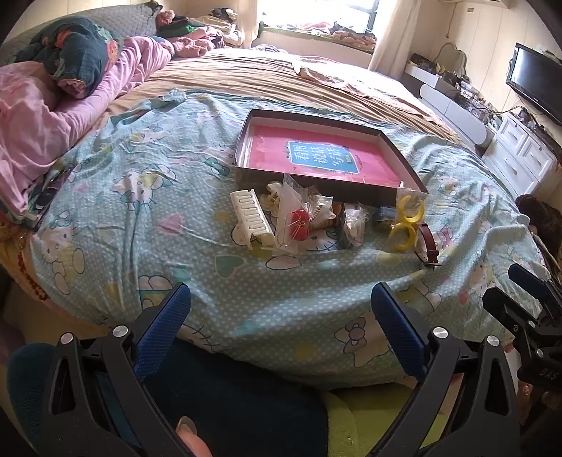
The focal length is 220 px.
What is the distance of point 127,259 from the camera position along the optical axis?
0.683ft

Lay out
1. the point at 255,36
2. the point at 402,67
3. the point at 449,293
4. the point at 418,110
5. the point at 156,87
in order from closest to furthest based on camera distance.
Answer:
the point at 449,293 < the point at 156,87 < the point at 418,110 < the point at 255,36 < the point at 402,67

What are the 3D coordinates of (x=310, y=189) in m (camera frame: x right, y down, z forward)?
(0.038, -0.050, 0.280)

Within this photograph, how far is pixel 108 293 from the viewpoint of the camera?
0.19 metres

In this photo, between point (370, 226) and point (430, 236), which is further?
point (370, 226)

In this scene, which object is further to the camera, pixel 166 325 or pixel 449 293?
pixel 449 293

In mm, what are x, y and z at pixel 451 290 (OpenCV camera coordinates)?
(220, 81, 215)

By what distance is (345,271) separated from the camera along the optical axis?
22.7 centimetres

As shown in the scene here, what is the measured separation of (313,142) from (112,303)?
16.77 inches

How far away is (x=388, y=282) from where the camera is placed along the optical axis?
0.22m

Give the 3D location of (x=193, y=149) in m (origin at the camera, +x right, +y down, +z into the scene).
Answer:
(-0.153, -0.137, 0.348)

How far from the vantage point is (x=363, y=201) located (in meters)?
0.31

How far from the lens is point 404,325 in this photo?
7.4cm

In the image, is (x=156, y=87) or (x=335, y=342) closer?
(x=335, y=342)

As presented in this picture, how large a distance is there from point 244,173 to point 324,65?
138.4cm

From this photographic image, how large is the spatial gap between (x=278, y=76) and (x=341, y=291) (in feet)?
2.90

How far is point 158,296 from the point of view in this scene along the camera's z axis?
0.656 feet

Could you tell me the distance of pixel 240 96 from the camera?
1.826 feet

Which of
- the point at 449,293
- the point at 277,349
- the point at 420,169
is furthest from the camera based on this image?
the point at 420,169

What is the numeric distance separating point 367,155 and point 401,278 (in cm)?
28.6

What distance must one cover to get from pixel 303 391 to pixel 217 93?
2.349 feet

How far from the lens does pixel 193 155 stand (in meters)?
0.34

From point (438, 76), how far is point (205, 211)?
9.893 ft
